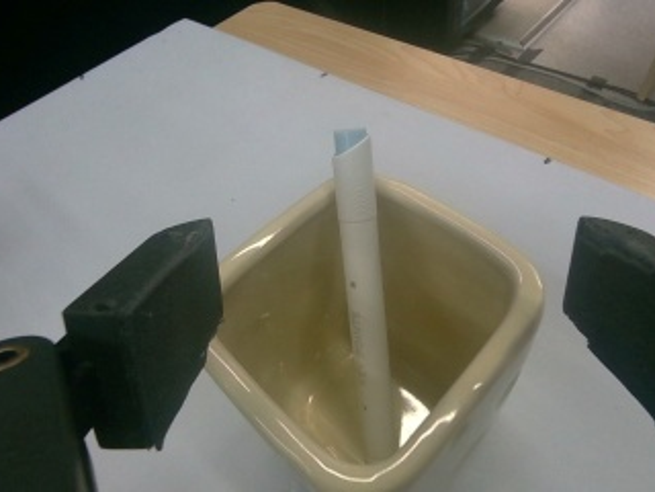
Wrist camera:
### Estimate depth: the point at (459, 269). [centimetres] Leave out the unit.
14.2

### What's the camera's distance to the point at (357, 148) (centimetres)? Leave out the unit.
13.3

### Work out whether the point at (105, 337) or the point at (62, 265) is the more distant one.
point at (62, 265)

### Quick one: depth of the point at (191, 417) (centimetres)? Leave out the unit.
21.9

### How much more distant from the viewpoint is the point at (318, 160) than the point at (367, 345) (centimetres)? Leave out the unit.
16.6

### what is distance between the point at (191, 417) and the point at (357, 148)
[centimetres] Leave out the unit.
15.9

